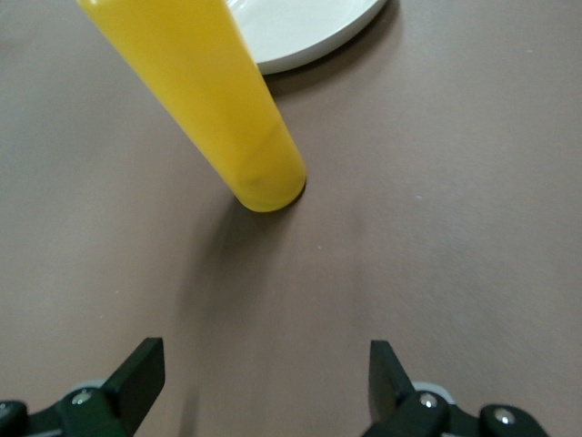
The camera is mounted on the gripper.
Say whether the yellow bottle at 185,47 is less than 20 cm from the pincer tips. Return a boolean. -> True
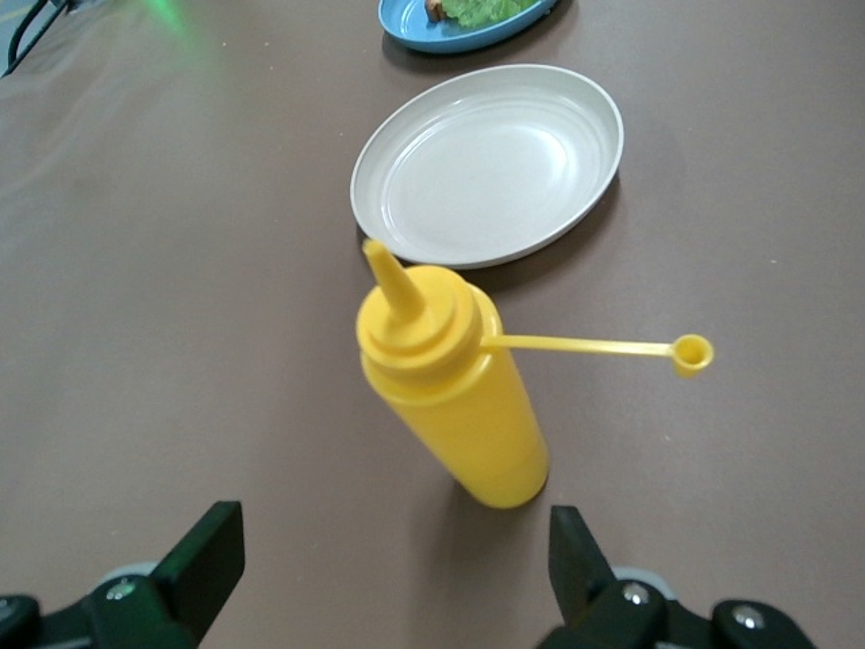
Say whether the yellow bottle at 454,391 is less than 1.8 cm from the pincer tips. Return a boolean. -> False
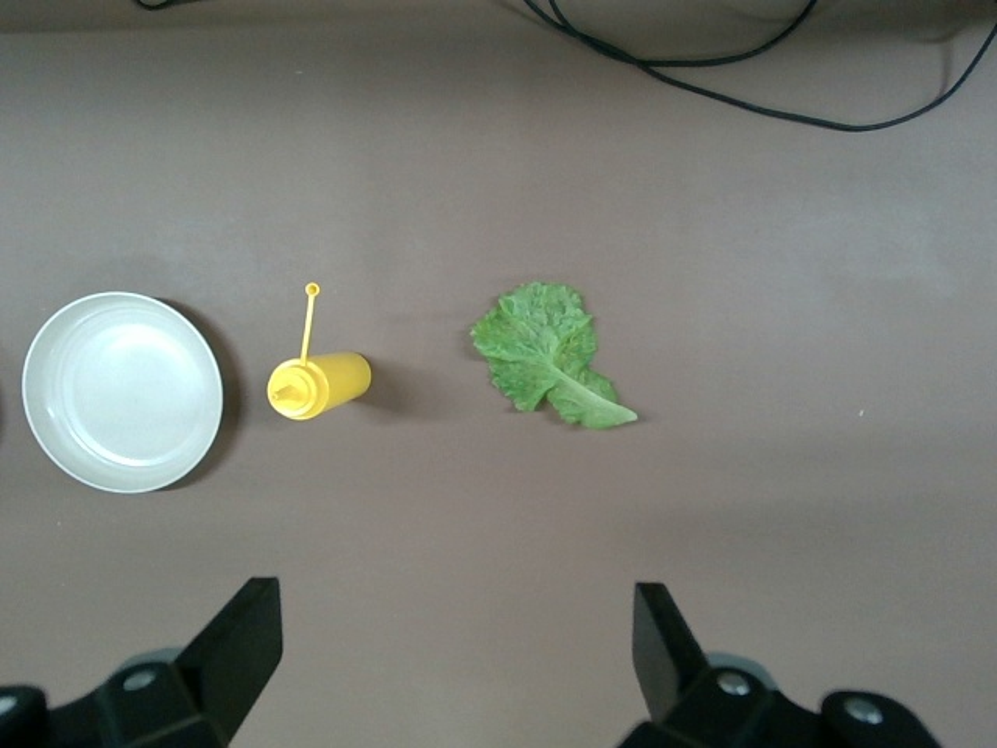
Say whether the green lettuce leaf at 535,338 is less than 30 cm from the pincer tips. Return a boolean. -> False
